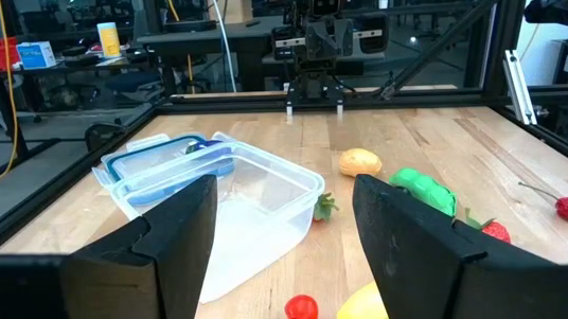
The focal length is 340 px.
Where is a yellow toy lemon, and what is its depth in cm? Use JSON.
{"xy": [360, 161], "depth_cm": 45.0}
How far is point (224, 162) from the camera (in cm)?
45.9
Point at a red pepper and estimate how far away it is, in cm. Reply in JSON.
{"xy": [297, 304], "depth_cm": 25.9}
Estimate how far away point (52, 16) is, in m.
3.376
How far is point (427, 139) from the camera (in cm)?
56.9
